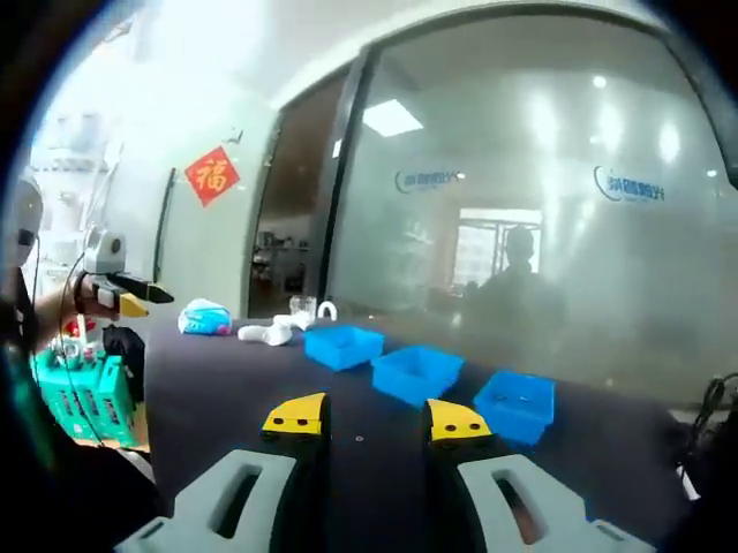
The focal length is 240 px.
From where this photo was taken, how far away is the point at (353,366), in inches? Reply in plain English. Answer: The camera sees the point at (353,366) at a depth of 19.5 inches.
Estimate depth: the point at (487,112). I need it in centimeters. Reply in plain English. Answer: The point at (487,112) lies at roughly 58.9 centimeters from the camera.
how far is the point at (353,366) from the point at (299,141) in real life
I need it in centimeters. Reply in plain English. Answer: Measured point to point, the point at (299,141) and the point at (353,366) are 149.2 centimeters apart.
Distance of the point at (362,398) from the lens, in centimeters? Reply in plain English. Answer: From the lens, the point at (362,398) is about 36.9 centimeters away.
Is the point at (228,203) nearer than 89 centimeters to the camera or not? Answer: no
